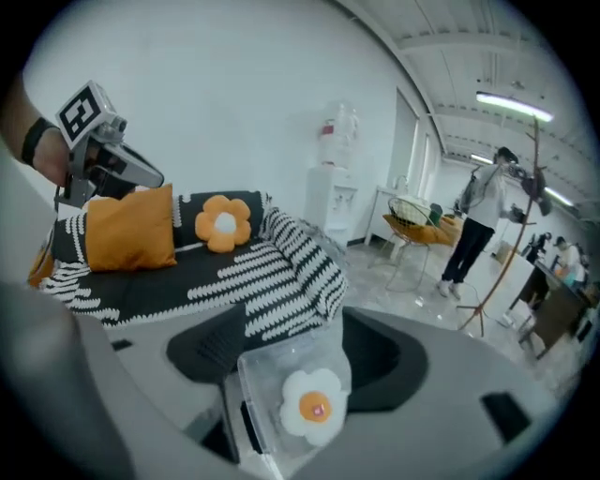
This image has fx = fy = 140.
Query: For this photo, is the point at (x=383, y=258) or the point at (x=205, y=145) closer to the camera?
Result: the point at (x=205, y=145)
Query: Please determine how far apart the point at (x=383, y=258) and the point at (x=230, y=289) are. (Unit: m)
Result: 1.832 m
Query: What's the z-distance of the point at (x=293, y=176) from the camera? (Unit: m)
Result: 1.029 m
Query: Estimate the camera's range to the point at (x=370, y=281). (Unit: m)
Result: 1.240 m
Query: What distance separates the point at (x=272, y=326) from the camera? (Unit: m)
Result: 0.445 m
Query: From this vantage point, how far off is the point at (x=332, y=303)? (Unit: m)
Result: 0.579 m
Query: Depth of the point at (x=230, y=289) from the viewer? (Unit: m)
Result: 0.499 m
